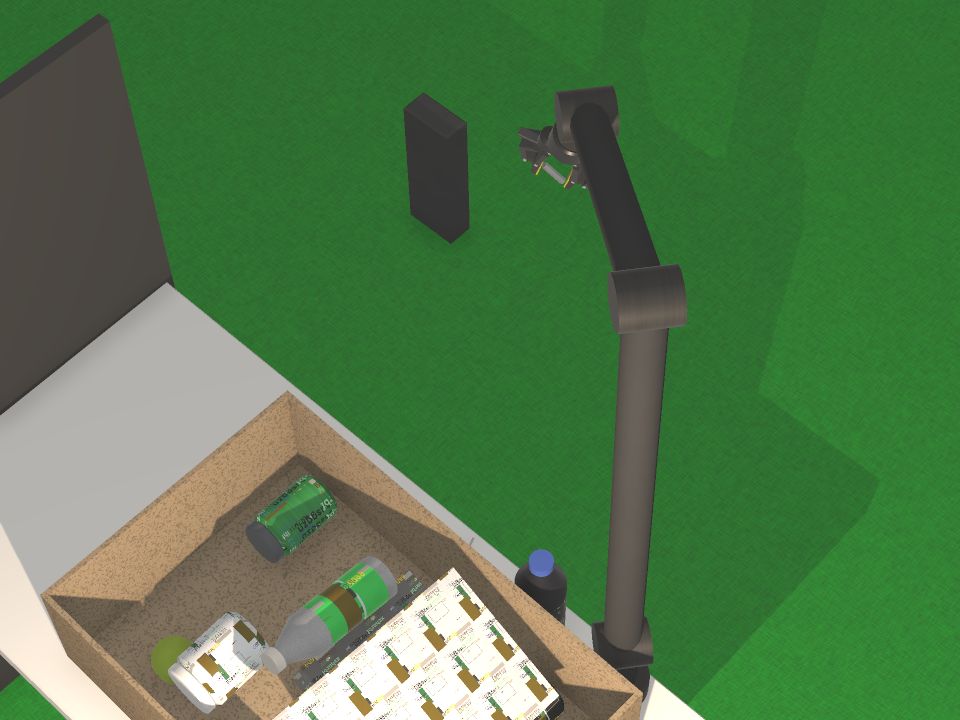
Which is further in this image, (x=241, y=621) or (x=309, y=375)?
(x=309, y=375)

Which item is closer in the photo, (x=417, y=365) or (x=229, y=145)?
(x=417, y=365)

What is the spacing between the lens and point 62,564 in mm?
2486

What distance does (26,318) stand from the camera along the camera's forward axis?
2531mm

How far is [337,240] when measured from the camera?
3560mm

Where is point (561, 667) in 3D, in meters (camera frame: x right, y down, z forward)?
(0.099, 0.372, 2.316)

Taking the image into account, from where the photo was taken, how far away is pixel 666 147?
3.676m

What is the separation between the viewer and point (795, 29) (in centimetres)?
384.3

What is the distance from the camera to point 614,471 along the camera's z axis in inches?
78.22

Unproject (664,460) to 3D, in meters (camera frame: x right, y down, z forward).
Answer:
(0.317, 0.173, 3.287)

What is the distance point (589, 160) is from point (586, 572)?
1.290m

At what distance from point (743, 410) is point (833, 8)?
995mm

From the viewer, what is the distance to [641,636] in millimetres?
2255

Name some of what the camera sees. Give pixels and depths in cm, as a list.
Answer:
- jar [291,518]: 244.4 cm

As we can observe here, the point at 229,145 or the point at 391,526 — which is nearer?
the point at 391,526

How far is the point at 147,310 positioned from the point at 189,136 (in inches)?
41.89

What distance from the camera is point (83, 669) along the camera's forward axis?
2387mm

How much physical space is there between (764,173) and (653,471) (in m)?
1.764
